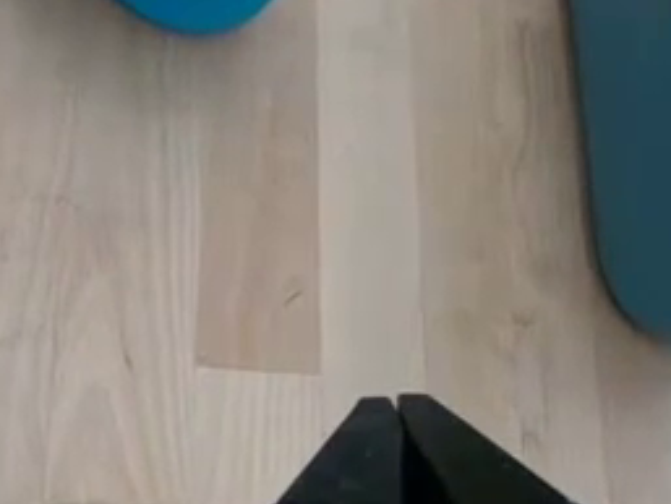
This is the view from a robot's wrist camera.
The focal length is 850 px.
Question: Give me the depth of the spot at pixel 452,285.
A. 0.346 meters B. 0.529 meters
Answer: A.

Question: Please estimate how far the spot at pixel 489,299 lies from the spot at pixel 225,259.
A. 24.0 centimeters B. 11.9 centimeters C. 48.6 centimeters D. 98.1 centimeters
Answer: B.

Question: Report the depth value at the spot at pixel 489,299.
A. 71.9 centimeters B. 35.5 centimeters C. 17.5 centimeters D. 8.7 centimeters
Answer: B.

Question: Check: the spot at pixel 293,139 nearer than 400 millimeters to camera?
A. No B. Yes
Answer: B.

